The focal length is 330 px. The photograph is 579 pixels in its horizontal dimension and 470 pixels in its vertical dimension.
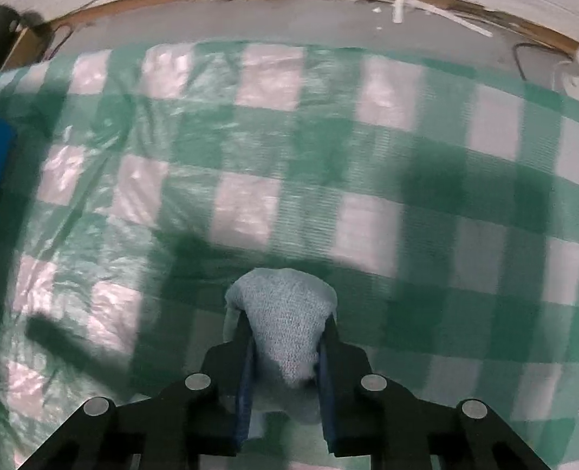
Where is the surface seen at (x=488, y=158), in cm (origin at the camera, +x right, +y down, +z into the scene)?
(9.9, -3.8, 14.3)

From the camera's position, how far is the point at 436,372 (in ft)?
0.467

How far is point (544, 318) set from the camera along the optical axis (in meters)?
0.138

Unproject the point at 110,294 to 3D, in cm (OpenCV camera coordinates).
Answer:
(-9.3, 3.1, 15.5)

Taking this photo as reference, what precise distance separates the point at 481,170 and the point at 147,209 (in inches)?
6.65

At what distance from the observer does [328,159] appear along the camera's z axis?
0.152 m

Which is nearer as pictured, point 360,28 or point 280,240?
point 280,240

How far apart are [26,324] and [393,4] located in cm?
78.5

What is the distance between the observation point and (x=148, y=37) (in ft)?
2.050

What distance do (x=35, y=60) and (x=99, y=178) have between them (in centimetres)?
92.3

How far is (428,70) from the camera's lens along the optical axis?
13.8 centimetres

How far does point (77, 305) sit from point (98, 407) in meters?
0.116

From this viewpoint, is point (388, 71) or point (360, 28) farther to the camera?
point (360, 28)

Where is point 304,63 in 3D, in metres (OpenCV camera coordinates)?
(0.007, -0.083, 0.147)

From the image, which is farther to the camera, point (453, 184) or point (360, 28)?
point (360, 28)

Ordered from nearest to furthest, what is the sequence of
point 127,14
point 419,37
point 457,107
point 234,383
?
point 234,383 → point 457,107 → point 419,37 → point 127,14

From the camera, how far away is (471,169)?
0.474 ft

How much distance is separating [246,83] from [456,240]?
0.420 ft

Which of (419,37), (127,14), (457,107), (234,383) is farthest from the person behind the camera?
(127,14)

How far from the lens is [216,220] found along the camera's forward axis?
156 mm

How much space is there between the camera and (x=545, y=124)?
5.28 inches

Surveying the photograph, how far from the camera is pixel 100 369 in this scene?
0.490ft

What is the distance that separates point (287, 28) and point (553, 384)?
0.698 meters
